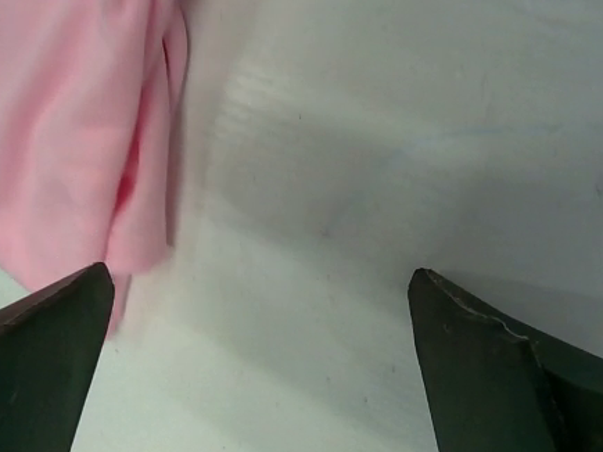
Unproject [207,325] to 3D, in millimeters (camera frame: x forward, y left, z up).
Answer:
(206, 36, -38)

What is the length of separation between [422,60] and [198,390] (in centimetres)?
15.7

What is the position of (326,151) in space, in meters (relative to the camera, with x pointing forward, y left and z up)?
(0.155, -0.007, 0.021)

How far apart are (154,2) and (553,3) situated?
0.346 ft

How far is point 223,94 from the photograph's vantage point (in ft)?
0.548

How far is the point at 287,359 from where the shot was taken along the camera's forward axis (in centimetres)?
19.0

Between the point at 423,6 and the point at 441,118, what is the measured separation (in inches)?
1.06

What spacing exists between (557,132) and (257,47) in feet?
0.273

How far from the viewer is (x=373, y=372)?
0.172m

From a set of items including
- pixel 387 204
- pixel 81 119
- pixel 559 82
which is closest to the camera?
pixel 559 82

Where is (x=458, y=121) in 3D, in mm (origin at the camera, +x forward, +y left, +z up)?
(134, -38, 26)

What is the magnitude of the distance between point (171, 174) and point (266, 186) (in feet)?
0.132

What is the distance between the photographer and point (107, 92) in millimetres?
168

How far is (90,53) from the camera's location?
0.543ft

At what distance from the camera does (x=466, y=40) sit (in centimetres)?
12.7

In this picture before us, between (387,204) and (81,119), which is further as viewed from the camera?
(81,119)

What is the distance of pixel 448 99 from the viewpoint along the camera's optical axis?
13.3 cm

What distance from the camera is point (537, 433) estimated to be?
0.082 meters

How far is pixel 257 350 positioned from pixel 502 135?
113 millimetres

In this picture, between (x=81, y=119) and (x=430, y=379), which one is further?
(x=81, y=119)

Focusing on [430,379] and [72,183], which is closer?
[430,379]

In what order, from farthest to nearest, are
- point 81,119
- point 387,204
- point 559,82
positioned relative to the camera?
point 81,119 → point 387,204 → point 559,82

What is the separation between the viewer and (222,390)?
8.43 inches
